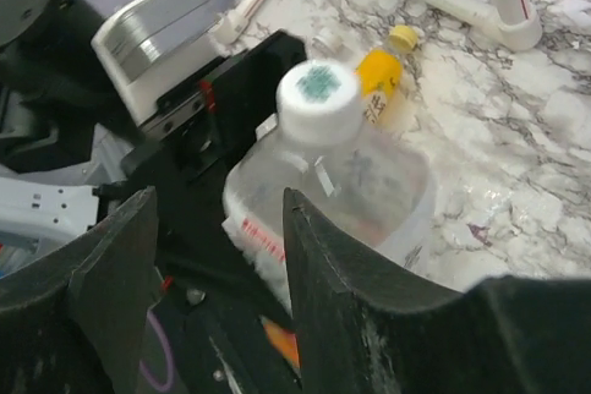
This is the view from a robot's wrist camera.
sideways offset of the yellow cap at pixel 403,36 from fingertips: 0.190 metres right
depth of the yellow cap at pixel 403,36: 0.528 metres
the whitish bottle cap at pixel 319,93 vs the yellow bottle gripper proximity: the whitish bottle cap
